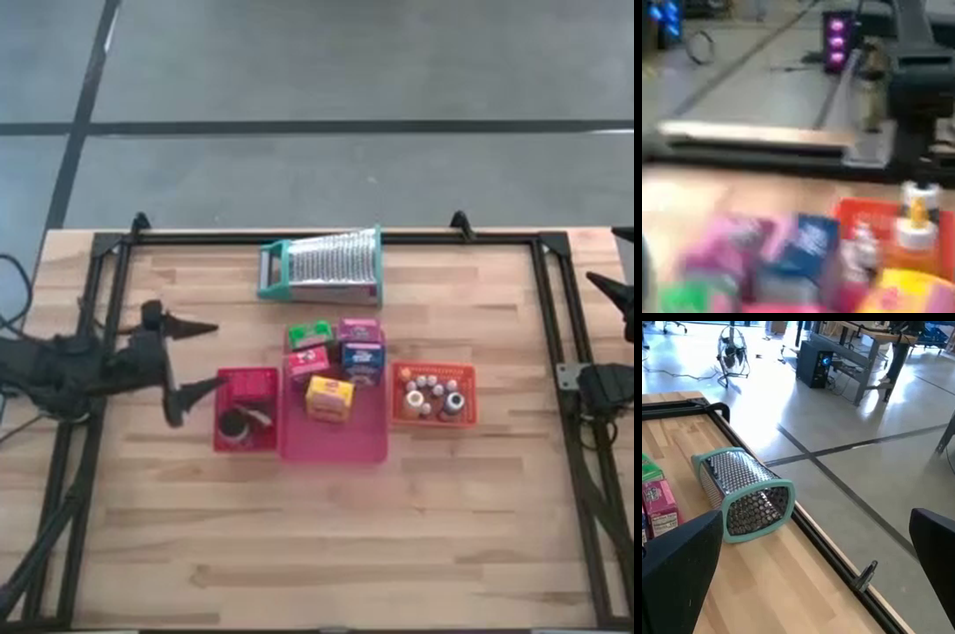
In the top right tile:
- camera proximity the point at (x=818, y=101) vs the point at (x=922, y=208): The point at (x=922, y=208)
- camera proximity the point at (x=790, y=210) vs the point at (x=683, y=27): The point at (x=790, y=210)
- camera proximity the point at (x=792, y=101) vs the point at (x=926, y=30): The point at (x=926, y=30)
